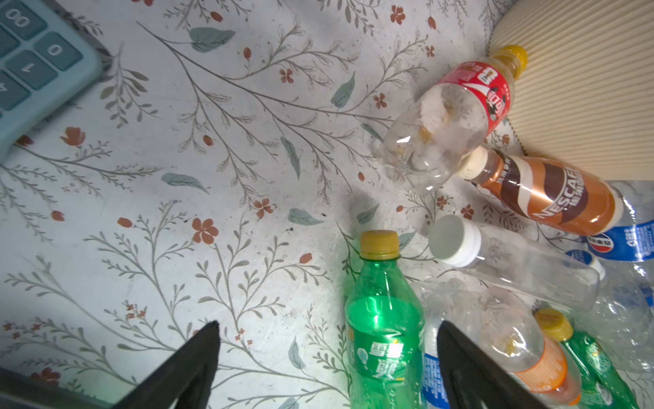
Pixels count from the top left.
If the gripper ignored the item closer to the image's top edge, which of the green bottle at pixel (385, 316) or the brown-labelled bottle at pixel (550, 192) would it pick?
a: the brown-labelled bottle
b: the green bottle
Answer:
b
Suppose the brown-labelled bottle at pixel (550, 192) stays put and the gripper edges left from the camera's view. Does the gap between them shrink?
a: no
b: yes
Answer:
a
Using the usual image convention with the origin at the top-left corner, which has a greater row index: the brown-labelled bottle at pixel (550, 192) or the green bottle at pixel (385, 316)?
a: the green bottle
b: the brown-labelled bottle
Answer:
a
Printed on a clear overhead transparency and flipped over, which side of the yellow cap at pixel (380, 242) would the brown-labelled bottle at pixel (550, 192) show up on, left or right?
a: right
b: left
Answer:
b
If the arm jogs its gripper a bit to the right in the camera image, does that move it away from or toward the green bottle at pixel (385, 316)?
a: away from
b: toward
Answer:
b
